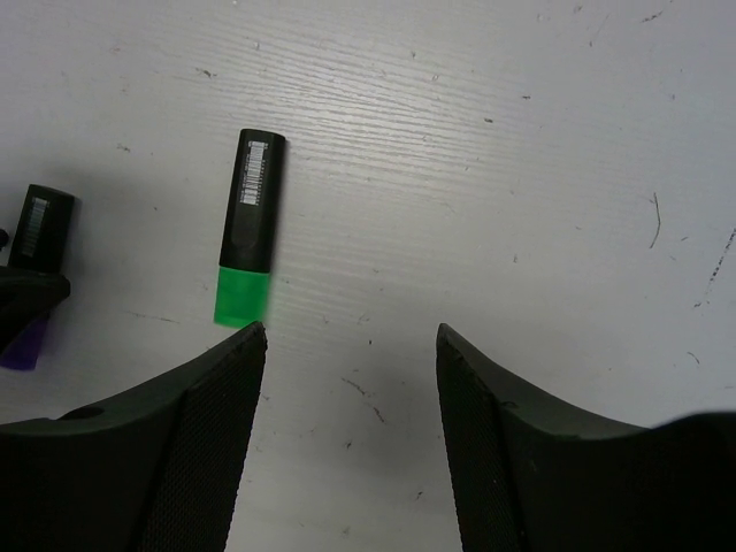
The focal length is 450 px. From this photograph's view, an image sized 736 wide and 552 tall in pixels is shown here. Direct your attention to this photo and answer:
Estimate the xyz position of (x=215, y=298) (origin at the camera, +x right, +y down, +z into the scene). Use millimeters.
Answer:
(-87, 9, 255)

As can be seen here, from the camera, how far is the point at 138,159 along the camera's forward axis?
0.247 metres

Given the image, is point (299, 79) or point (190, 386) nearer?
point (190, 386)

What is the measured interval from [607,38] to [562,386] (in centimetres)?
18.3

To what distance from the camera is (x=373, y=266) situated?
9.73 inches

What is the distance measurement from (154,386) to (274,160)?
0.164m

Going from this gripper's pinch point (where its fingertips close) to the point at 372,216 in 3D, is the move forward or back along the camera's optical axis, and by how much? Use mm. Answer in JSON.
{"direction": "forward", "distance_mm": 94}

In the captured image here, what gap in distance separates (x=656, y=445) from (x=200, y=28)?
0.888 feet

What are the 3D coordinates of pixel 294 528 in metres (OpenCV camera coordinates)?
(-0.045, 0.150, 0.272)

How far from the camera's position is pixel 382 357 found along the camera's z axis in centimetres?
25.4

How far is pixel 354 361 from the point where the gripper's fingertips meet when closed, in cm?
10.9

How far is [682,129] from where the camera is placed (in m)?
0.228

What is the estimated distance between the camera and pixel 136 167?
248 mm

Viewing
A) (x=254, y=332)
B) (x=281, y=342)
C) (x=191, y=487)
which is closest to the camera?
(x=191, y=487)

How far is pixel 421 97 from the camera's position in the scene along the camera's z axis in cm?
23.3

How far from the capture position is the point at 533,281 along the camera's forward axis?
0.797ft

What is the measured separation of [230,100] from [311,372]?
15.5cm

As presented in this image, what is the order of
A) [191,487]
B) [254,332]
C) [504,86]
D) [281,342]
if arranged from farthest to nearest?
1. [281,342]
2. [504,86]
3. [254,332]
4. [191,487]

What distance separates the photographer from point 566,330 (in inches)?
9.67

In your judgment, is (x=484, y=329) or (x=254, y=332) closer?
(x=254, y=332)

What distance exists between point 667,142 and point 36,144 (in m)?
0.340

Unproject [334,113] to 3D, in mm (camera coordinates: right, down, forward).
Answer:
(-18, -90, 237)

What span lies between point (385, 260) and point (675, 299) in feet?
0.516

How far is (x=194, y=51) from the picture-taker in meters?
0.237

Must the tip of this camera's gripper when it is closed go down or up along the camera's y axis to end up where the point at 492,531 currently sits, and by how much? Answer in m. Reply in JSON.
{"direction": "down", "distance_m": 0.029}

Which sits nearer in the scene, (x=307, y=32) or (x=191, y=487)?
(x=191, y=487)

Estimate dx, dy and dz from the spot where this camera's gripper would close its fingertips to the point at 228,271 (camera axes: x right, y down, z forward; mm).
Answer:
(-67, -22, 88)
